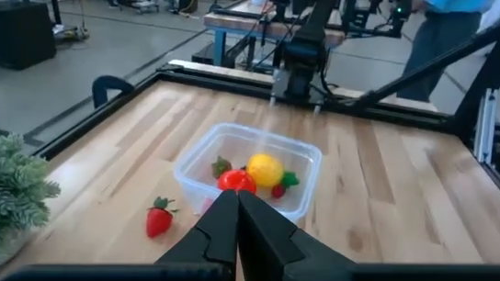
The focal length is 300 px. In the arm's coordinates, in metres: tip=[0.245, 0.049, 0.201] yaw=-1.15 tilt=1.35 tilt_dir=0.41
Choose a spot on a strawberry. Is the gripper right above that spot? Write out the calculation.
Strawberry: at (159, 219)
Going straight down, the gripper lands: below the picture
Offset right in the picture ≈ -0.067 m
Offset up in the picture ≈ 0.181 m
Picture right, in the arm's axes = (cos(yaw), sin(yaw)) = (cos(-1.15), sin(-1.15)) = (0.408, -0.913)
Picture up, in the arm's axes = (-sin(yaw), cos(yaw)) = (0.913, 0.408)
Move = offset right · picture right + offset up · picture up = -0.067 · (0.408, -0.913) + 0.181 · (0.913, 0.408) = (0.138, 0.135) m
New position = tip + move = (0.245, 0.049) + (0.138, 0.135) = (0.383, 0.184) m
Distance to move = √(0.138² + 0.135²) = 0.193 m
Lined up (within 0.02 m)? 0.193 ≥ 0.02, so no
